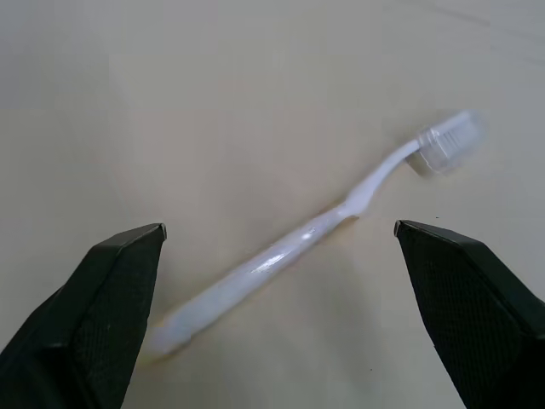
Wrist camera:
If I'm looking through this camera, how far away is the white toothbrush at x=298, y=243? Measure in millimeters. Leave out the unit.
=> 137
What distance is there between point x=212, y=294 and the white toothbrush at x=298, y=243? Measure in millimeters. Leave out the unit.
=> 40
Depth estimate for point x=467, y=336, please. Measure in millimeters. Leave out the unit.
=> 67
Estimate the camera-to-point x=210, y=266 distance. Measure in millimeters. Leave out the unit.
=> 136
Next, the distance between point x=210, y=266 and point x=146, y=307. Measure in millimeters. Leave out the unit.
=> 49
